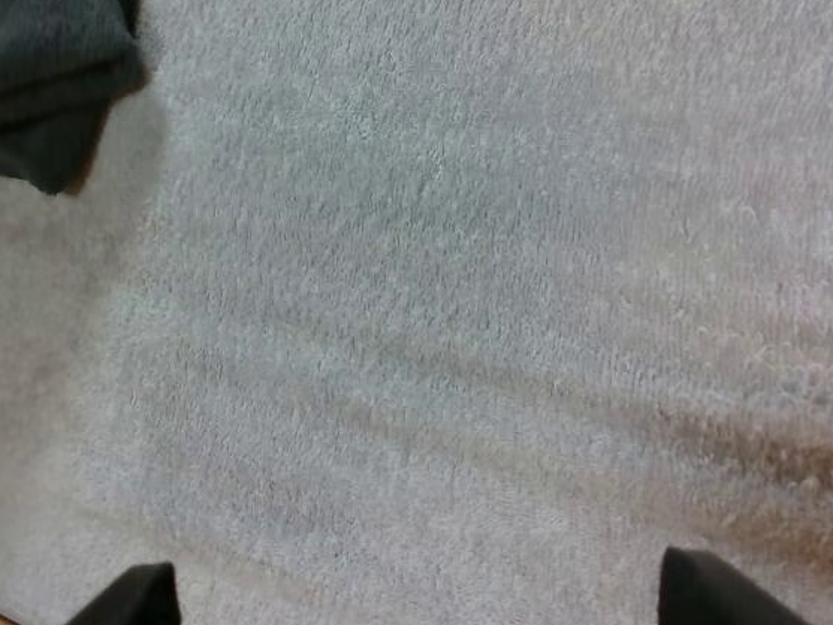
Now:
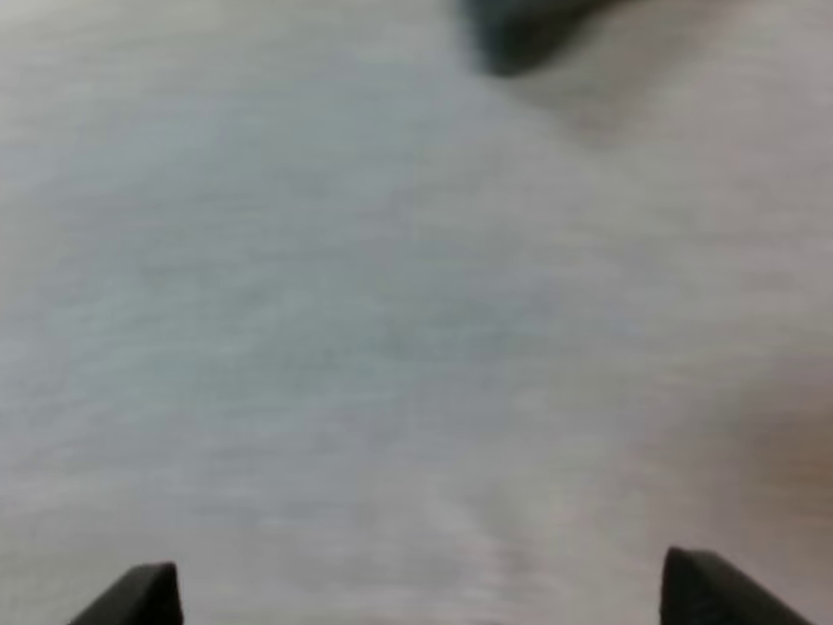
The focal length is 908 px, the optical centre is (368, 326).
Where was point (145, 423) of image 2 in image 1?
[550, 76]
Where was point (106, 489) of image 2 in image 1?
[486, 146]
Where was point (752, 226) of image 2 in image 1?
out of view
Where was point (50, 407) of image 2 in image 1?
[426, 45]
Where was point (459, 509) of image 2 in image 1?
out of view
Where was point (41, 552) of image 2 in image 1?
[393, 204]
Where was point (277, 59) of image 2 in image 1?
out of view
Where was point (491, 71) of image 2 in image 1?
out of view
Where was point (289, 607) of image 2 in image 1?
[708, 306]
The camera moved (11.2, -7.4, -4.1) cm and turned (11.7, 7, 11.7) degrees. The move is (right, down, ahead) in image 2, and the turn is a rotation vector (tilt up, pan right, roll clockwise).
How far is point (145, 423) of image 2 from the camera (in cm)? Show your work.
In image 1: (550, 76)
Lens distortion: small
Without the rotation = (550, 76) rotated by (-11.7, -7, -11.7) degrees = (400, 250)
Parallax in x = 400 − 145 = 255 px
Pixels from centre = 400 − 368 = 32 px
Depth = (focal length × move right − pixels from centre × move ahead) ÷ parallax = (908 × 11.2 − 32 × (-4.1)) ÷ 255 = (10169.6 − (-131.2)) ÷ 255 = 10300.8 ÷ 255 = 40.4 cm
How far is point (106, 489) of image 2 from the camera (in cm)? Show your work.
In image 1: (486, 146)
Lens distortion: small
Without the rotation = (486, 146) rotated by (-11.7, -7, -11.7) degrees = (354, 325)
Parallax in x = 354 − 106 = 248 px
Pixels from centre = 354 − 368 = -14 px
Depth = (focal length × move right − pixels from centre × move ahead) ÷ parallax = (908 × 11.2 − (-14) × (-4.1)) ÷ 248 = (10169.6 − 57.4) ÷ 248 = 10112.2 ÷ 248 = 40.8 cm
